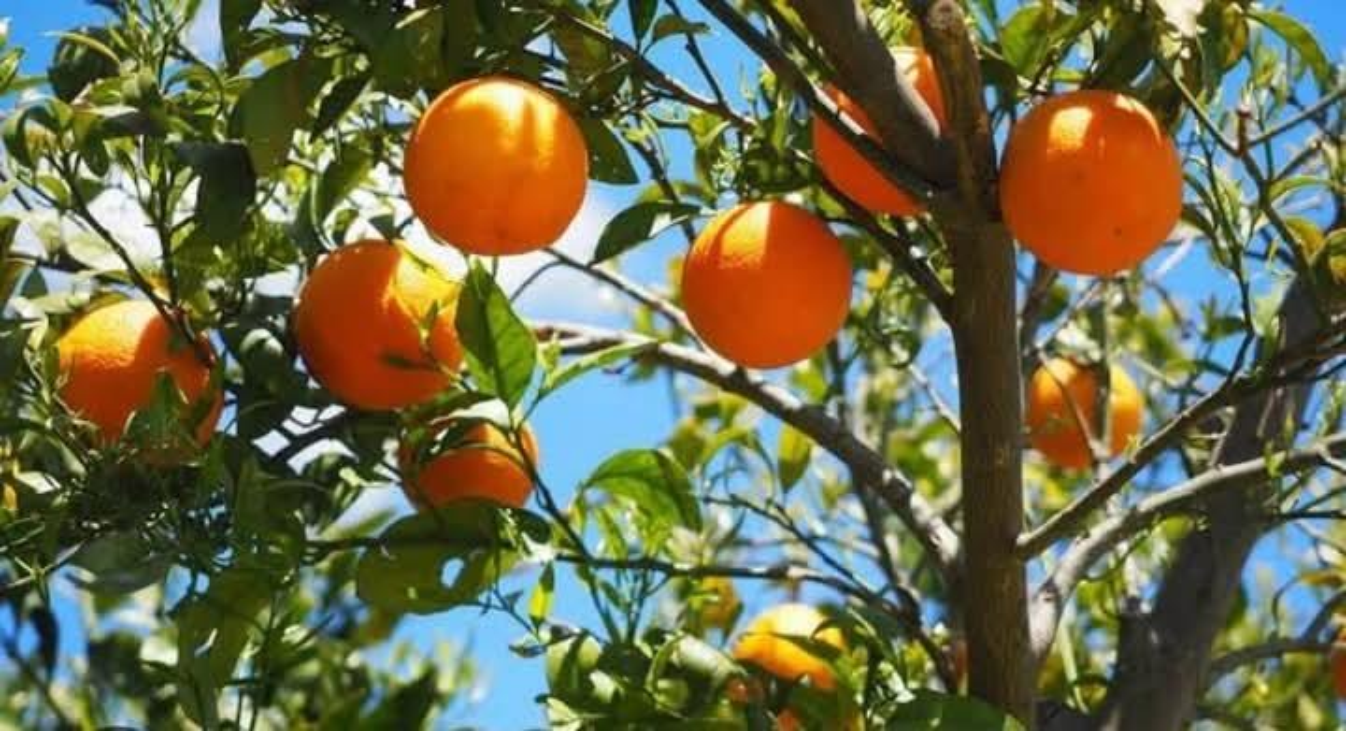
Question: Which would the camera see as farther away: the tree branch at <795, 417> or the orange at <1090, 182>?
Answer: the tree branch

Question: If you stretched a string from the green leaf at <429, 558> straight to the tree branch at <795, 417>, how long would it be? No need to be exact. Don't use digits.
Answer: one foot

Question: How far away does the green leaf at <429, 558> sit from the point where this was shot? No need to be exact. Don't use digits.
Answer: four feet

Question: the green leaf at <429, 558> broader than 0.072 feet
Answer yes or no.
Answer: yes

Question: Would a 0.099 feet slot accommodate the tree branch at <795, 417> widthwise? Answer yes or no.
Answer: yes

